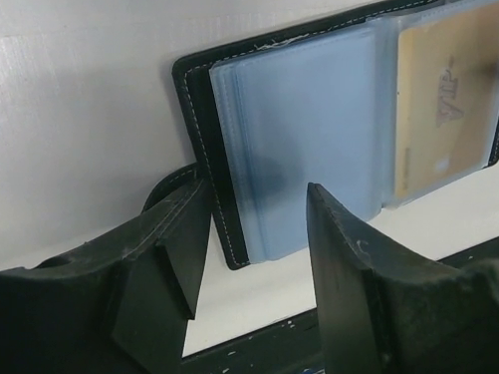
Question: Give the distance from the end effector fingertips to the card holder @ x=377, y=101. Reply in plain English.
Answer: Roughly 6.0 cm.

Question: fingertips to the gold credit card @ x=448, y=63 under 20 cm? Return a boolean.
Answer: true

